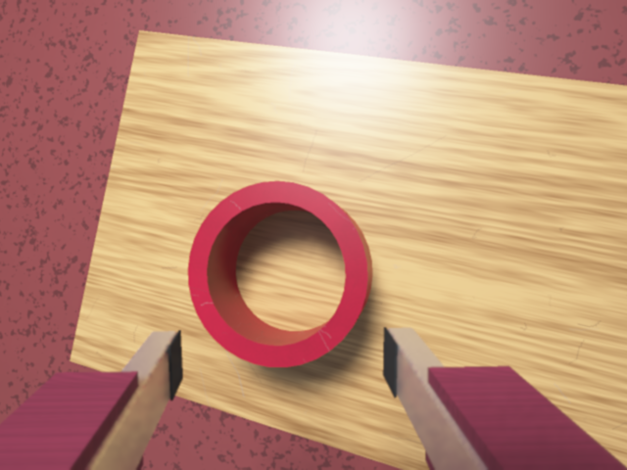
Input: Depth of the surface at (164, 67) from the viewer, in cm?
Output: 31.6 cm
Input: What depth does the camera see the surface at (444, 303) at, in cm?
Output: 27.8 cm
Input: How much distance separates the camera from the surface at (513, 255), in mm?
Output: 272 mm
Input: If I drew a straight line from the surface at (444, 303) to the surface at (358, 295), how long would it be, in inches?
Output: 2.6 in
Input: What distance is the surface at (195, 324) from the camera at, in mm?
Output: 304 mm
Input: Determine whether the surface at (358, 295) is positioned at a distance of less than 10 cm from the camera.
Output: no
